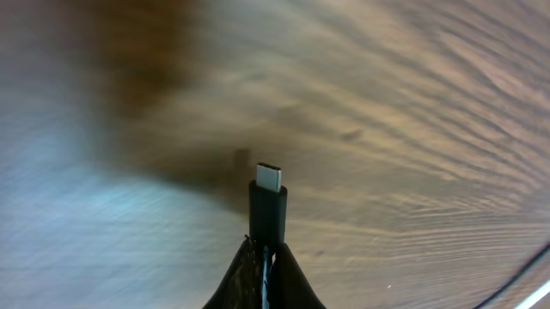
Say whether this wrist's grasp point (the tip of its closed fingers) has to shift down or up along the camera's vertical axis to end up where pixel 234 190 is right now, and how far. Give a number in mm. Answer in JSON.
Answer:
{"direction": "up", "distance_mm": 21}

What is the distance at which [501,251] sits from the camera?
242 millimetres

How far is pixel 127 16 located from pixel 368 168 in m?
0.10

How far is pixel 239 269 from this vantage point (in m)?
0.07

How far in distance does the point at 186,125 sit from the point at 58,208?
45mm

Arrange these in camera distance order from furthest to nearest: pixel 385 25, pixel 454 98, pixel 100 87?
pixel 454 98, pixel 385 25, pixel 100 87

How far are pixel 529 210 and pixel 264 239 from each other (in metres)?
0.24

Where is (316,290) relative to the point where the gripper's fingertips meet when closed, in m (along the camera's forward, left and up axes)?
(0.064, -0.025, -0.044)

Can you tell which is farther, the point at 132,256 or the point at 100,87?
the point at 132,256

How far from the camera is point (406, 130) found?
0.12 m

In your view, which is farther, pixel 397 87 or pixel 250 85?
pixel 397 87

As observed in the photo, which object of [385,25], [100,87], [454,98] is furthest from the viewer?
[454,98]

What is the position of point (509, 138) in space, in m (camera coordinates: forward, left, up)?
(0.153, -0.131, 0.008)

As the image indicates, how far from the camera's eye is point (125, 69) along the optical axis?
0.07 meters

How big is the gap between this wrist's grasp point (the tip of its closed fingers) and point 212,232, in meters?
0.03

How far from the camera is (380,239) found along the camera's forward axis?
0.16 meters

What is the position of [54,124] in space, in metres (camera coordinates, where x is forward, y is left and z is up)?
(0.070, 0.055, 0.007)

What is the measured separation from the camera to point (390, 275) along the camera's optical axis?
185mm

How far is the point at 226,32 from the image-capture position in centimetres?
7.4

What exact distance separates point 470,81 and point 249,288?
12.2 cm

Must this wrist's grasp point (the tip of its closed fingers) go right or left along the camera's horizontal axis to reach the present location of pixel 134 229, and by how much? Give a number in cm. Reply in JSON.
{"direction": "left", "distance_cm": 4.7}

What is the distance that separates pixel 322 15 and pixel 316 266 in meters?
0.12

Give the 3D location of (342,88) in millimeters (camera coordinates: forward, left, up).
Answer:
(97, -24, 22)

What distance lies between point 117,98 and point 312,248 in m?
0.11

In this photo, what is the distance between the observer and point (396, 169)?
0.426ft

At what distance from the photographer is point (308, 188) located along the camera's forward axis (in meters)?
0.12

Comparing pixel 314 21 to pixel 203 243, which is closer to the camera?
pixel 314 21
